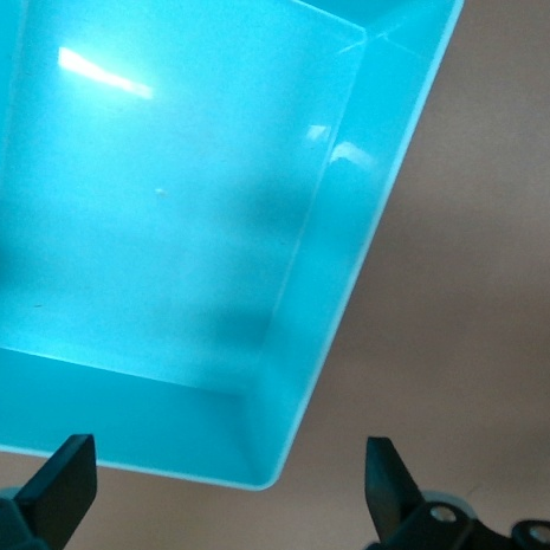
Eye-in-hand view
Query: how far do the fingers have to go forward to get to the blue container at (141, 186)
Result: ~17.5 cm
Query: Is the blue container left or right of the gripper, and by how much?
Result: Left 7.4 cm
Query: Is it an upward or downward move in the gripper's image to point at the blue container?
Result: Up
